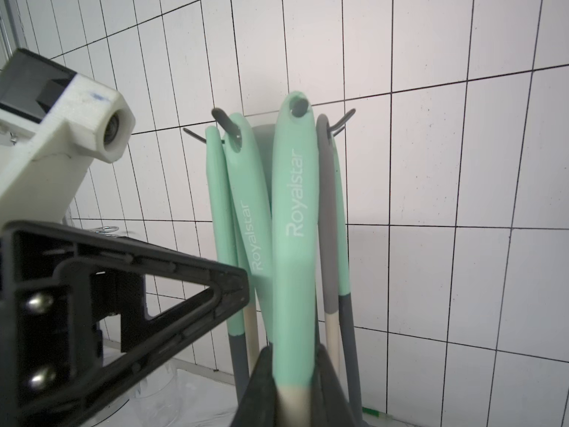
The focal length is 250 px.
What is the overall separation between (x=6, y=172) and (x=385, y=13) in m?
0.365

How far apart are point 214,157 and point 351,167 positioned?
0.259 metres

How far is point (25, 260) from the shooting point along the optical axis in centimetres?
8.3

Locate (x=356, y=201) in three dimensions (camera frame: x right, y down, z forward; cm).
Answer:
(10.5, -1.6, 35.7)

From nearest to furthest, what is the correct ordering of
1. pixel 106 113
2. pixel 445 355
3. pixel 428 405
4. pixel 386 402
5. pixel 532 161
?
pixel 106 113 → pixel 532 161 → pixel 445 355 → pixel 428 405 → pixel 386 402

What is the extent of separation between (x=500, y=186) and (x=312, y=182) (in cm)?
32.0

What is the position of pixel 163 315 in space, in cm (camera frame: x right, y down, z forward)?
(-6.1, 4.9, 12.9)

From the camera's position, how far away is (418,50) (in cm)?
29.0

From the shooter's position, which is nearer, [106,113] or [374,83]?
[106,113]

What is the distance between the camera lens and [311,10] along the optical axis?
1.067ft

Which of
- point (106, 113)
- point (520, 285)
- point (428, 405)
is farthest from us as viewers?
point (428, 405)

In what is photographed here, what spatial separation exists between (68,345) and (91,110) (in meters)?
0.094

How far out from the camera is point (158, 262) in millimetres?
101

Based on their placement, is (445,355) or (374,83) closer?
(374,83)

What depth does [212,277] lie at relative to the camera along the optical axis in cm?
11.0

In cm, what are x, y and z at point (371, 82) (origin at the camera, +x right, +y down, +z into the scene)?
(11.2, -15.6, 31.6)

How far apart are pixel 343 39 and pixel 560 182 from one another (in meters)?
0.290

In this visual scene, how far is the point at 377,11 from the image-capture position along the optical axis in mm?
298

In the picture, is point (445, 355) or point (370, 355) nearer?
point (445, 355)

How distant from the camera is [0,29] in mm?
543

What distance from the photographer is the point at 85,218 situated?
62.2 cm

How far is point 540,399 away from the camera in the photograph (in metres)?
0.315

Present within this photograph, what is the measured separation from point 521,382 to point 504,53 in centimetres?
38.4
